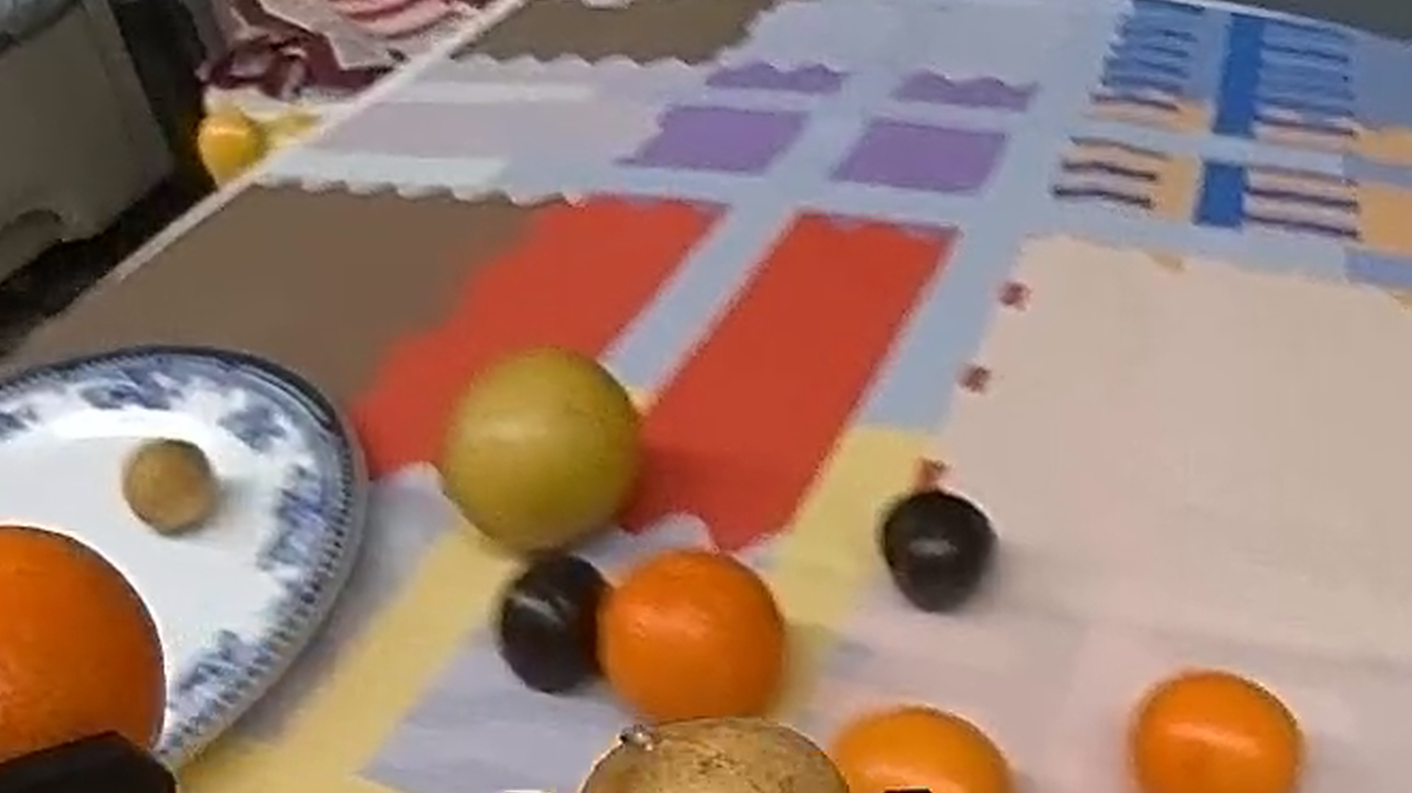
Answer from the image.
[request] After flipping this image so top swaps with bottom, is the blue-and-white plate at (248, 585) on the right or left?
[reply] left
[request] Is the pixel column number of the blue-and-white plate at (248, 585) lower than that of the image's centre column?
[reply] yes
